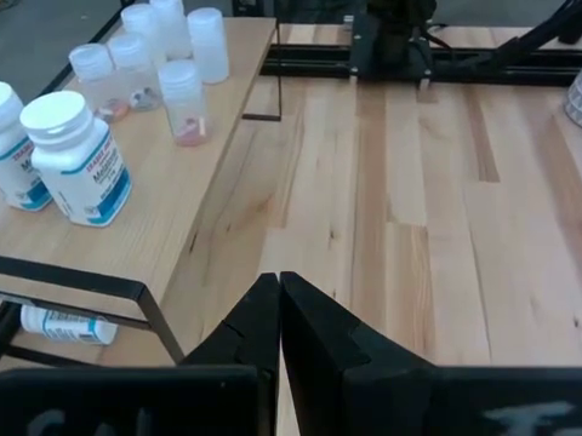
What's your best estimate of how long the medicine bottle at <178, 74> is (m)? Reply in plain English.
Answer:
The overall length of the medicine bottle at <178, 74> works out to 0.065 meters.
